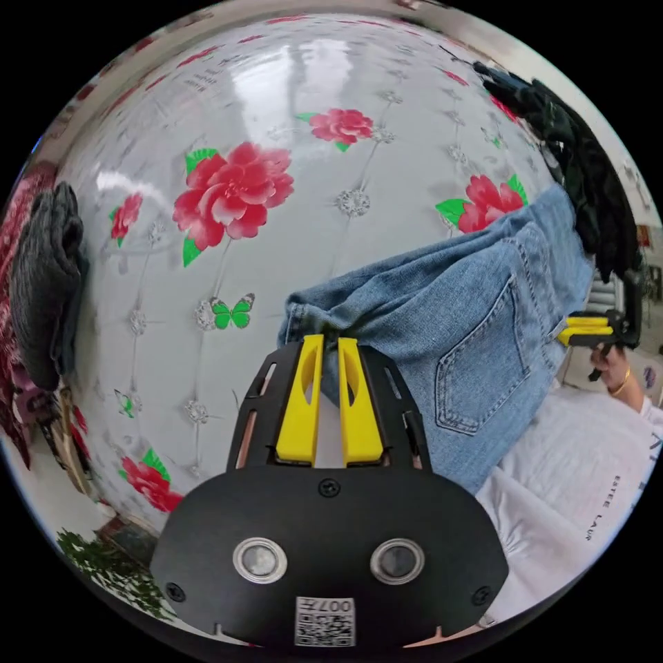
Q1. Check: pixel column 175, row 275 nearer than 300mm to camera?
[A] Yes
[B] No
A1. A

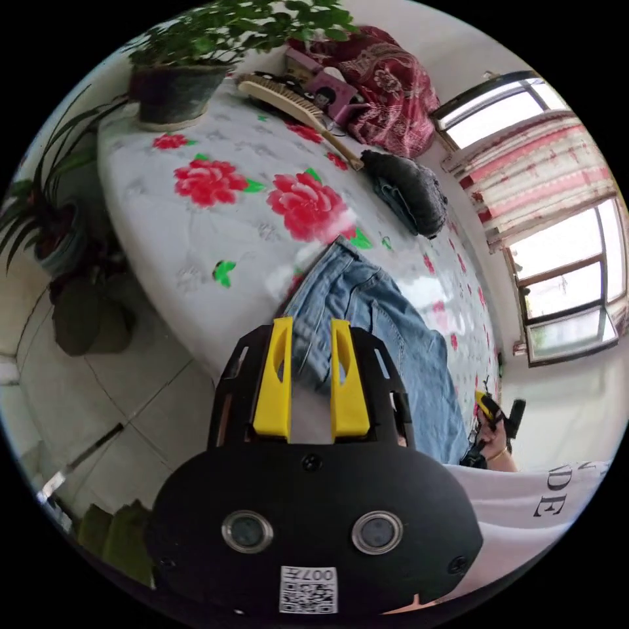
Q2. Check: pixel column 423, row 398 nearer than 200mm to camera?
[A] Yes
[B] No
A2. B

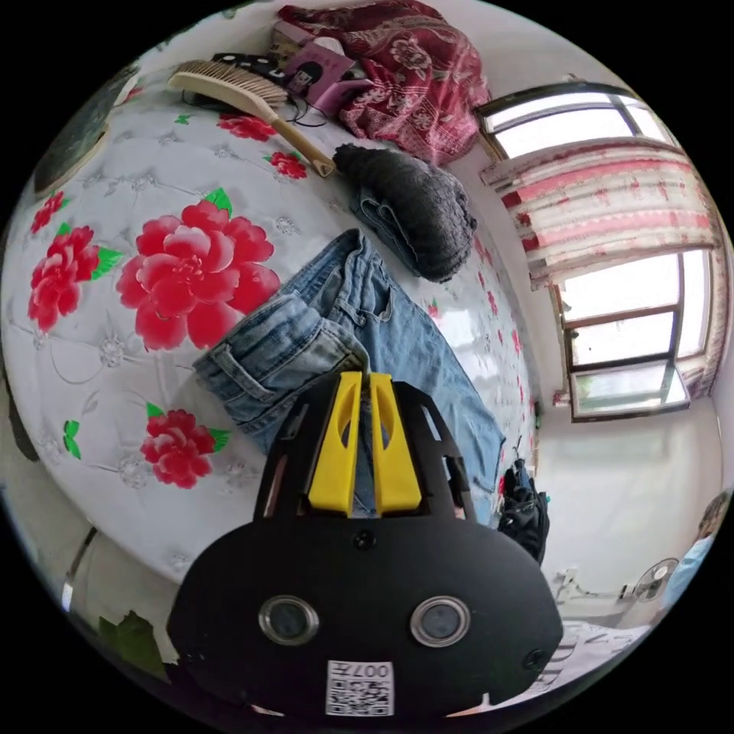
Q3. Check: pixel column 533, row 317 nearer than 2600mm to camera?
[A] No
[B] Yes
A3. B

